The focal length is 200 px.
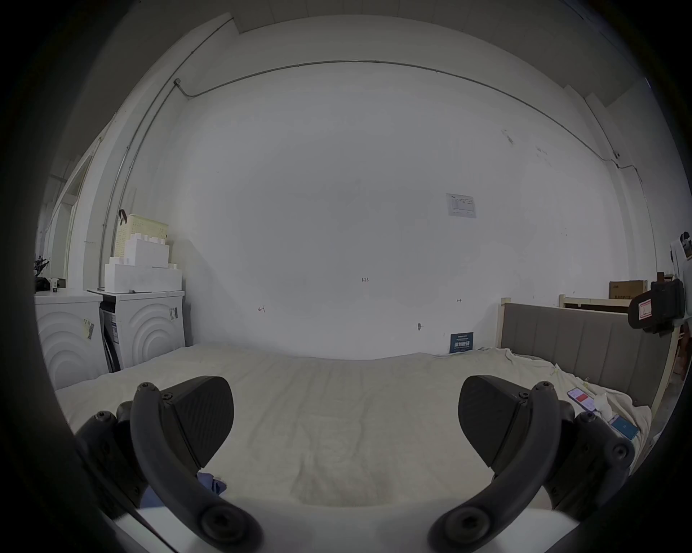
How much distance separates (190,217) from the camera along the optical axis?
1269mm

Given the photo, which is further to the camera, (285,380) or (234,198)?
(234,198)

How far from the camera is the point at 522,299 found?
1.147 metres

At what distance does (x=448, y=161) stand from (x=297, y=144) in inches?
43.46

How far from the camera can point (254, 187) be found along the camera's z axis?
4.107 ft

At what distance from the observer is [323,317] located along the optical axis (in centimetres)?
119.2

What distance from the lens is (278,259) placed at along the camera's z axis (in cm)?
122.2

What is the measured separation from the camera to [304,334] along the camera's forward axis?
3.906ft

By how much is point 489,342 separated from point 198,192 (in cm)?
246.9

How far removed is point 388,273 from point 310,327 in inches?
22.46

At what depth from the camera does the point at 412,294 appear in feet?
3.881

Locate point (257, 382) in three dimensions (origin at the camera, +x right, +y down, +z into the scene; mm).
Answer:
(-370, 439, 726)

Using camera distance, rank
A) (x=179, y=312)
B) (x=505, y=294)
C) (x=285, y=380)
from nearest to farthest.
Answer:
1. (x=285, y=380)
2. (x=179, y=312)
3. (x=505, y=294)

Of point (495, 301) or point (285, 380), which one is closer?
point (285, 380)

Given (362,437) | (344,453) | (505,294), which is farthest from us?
(505,294)

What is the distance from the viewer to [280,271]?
3.997 feet

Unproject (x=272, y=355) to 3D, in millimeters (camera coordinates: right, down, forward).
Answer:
(-428, 454, 1072)

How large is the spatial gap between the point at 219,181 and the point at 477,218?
75.34 inches

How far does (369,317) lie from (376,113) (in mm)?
1521

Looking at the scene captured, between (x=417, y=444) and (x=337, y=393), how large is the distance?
1.233 feet

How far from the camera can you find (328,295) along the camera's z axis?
1.199 metres

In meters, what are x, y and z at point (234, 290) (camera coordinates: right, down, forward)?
(-0.747, 0.088, 1.225)

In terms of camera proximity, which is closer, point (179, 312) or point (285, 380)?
point (285, 380)
